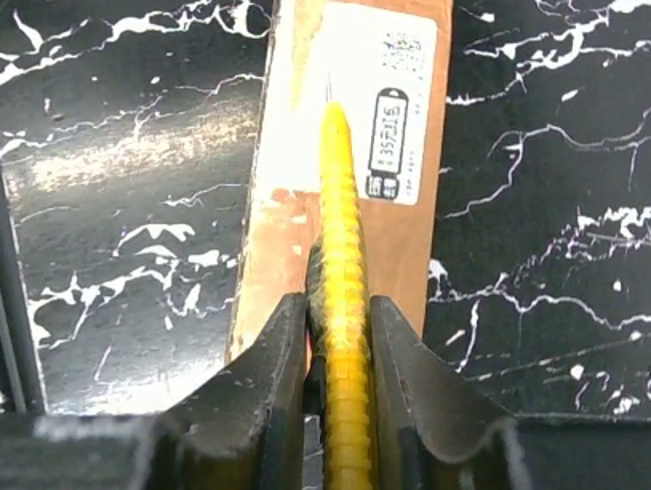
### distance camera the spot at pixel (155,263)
31 centimetres

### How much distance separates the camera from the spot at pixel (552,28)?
33 centimetres

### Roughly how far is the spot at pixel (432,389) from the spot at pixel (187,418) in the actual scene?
3 centimetres

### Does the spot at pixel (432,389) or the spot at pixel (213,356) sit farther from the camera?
the spot at pixel (213,356)

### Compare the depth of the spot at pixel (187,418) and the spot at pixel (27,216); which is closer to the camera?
the spot at pixel (187,418)

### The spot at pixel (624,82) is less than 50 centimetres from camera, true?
yes

